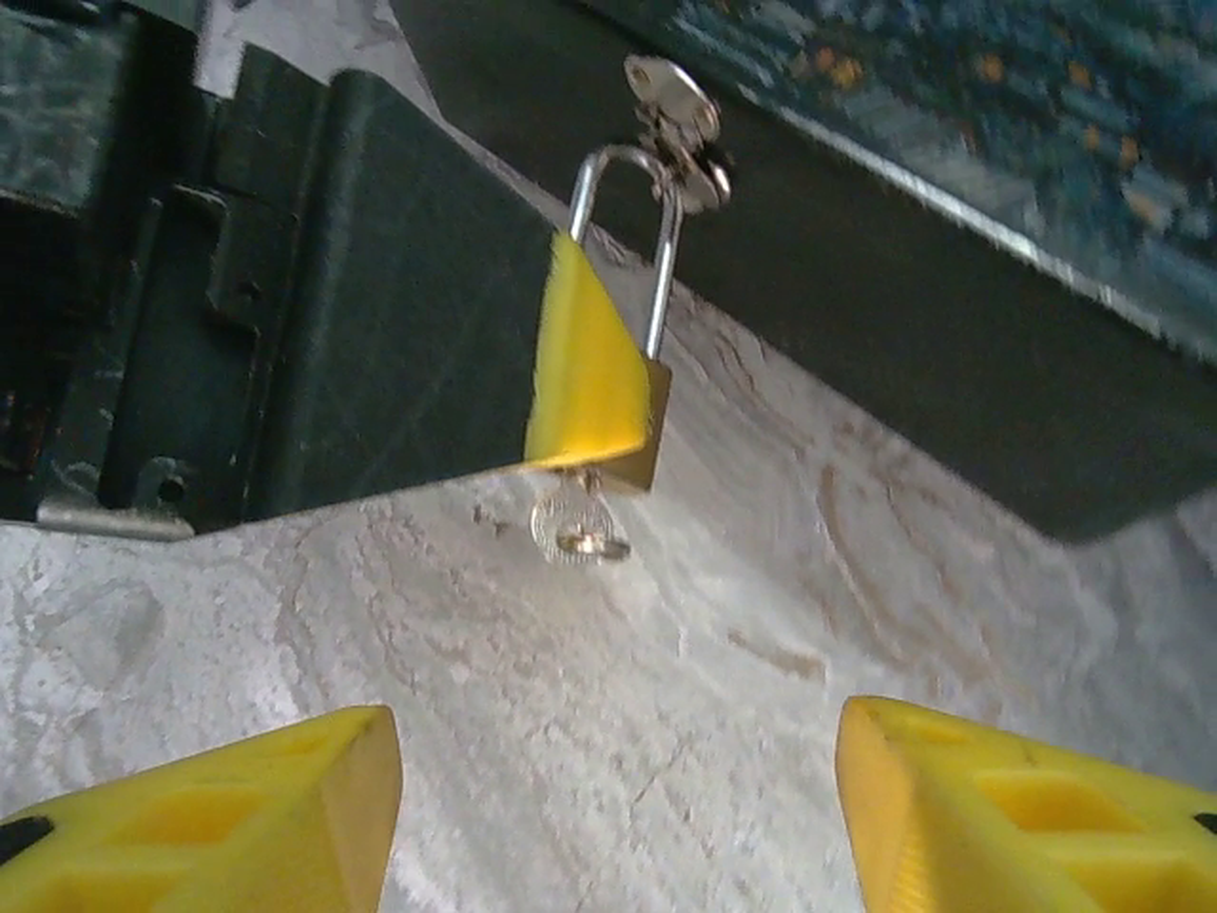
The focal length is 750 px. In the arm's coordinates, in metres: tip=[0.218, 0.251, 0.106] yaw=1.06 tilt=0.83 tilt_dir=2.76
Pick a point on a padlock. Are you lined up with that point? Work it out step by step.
Padlock: at (628, 474)
Where the gripper would land if lowered vertically: (671, 743)
Gap right in the image ≈ -0.002 m
Gap up in the image ≈ 0.049 m
Image right, in the arm's axes = (cos(yaw), sin(yaw)) = (cos(1.06), sin(1.06)) = (0.489, 0.872)
Image up, in the arm's axes = (-sin(yaw), cos(yaw)) = (-0.872, 0.489)
Move = gap right × image right + gap up × image up = -0.002 × (0.489, 0.872) + 0.049 × (-0.872, 0.489) = (-0.044, 0.022) m
Target = tip + move = (0.218, 0.251) + (-0.044, 0.022) = (0.174, 0.273) m
Distance to move = √((-0.044)² + 0.022²) = 0.049 m
Lined up (within 0.02 m)? 0.049 ≥ 0.02, so no
